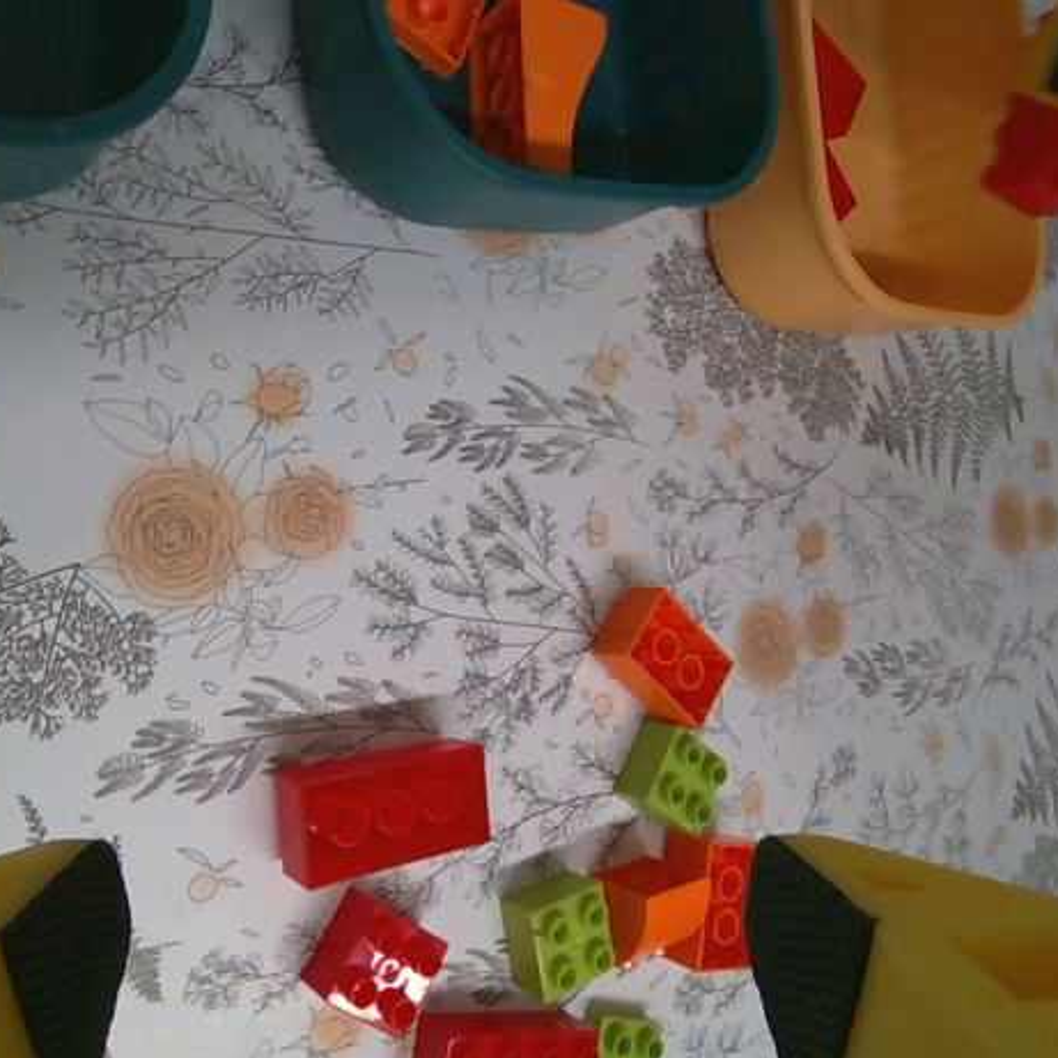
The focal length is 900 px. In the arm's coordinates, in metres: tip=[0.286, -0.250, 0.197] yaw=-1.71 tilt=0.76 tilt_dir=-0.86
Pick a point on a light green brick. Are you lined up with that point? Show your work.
Light green brick: pixel (556, 919)
Spot straight below the gripper: (88, 732)
Error right in the image ≈ 0.146 m
Error up in the image ≈ -0.069 m
Image right, in the arm's axes = (cos(yaw), sin(yaw)) = (cos(-1.71), sin(-1.71)) = (-0.139, -0.990)
Image up, in the arm's axes = (-sin(yaw), cos(yaw)) = (0.990, -0.139)
Move = error right × image right + error up × image up = 0.146 × (-0.139, -0.990) + (-0.069) × (0.990, -0.139) = (-0.089, -0.135) m
Target = tip + move = (0.286, -0.250) + (-0.089, -0.135) = (0.197, -0.385) m
Distance to move = √((-0.089)² + (-0.135)²) = 0.162 m
Lined up (within 0.02 m)? 0.162 ≥ 0.02, so no
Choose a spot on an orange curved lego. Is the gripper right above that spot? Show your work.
Orange curved lego: pixel (657, 907)
Spot straight below the gripper: (88, 732)
Error right in the image ≈ 0.184 m
Error up in the image ≈ -0.070 m
Image right, in the arm's axes = (cos(yaw), sin(yaw)) = (cos(-1.71), sin(-1.71)) = (-0.139, -0.990)
Image up, in the arm's axes = (-sin(yaw), cos(yaw)) = (0.990, -0.139)
Move = error right × image right + error up × image up = 0.184 × (-0.139, -0.990) + (-0.070) × (0.990, -0.139) = (-0.095, -0.172) m
Target = tip + move = (0.286, -0.250) + (-0.095, -0.172) = (0.191, -0.422) m
Distance to move = √((-0.095)² + (-0.172)²) = 0.196 m
Lined up (within 0.02 m)? 0.196 ≥ 0.02, so no
